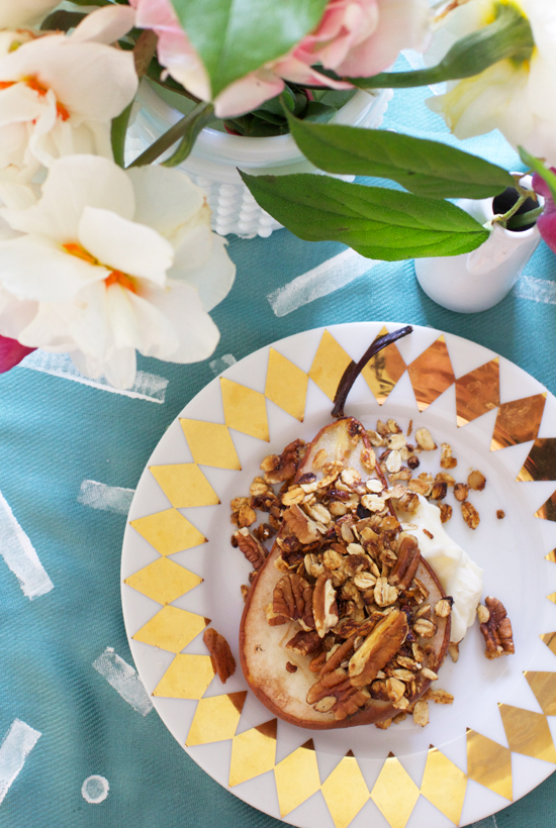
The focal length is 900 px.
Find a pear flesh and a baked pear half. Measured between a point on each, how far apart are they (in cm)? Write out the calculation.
Pear flesh: pixel (276, 638), depth ≈ 29.6 cm
Baked pear half: pixel (343, 596), depth ≈ 28.8 cm
Gap in the image plane ≈ 2.6 cm
Depth gap = 29.6 - 28.8 = 0.8 cm
Straight-line distance = sqrt(gap in the image plane^2 + depth gap^2) = sqrt(2.6^2 + 0.8^2) = 2.7 cm
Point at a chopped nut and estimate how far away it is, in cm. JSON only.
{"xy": [495, 629], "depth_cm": 30.8}
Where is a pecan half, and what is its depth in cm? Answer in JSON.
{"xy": [378, 648], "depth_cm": 28.0}
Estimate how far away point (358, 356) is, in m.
0.31
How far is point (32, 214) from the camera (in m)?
0.17
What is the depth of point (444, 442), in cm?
32.2
